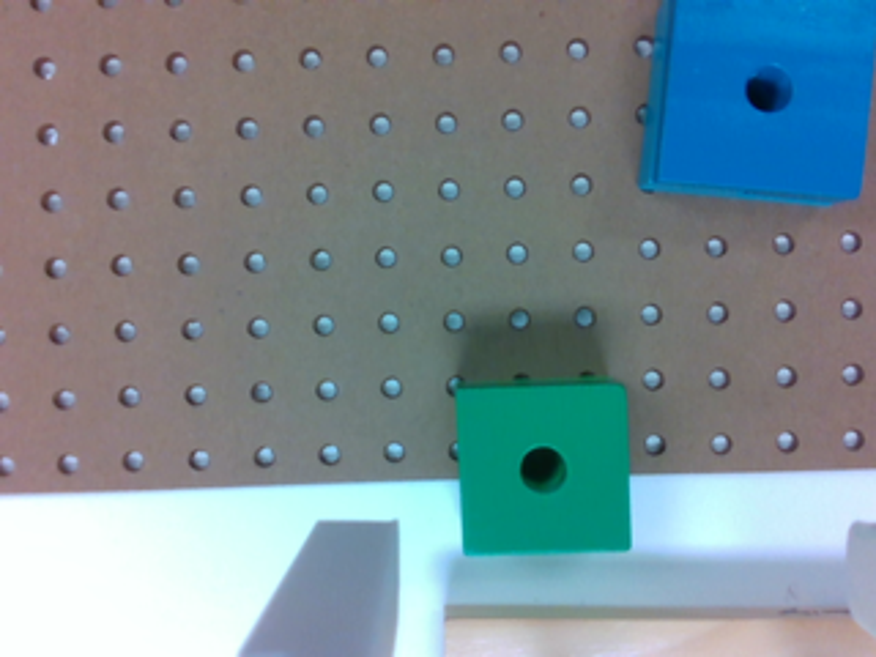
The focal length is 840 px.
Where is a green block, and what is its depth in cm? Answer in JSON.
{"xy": [543, 444], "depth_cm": 28.8}
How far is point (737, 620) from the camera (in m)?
0.31
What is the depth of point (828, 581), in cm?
32.2
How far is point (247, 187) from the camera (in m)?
0.31
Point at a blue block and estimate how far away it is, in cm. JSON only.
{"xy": [759, 102], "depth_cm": 30.0}
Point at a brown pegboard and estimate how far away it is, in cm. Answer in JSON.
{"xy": [480, 88], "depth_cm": 31.2}
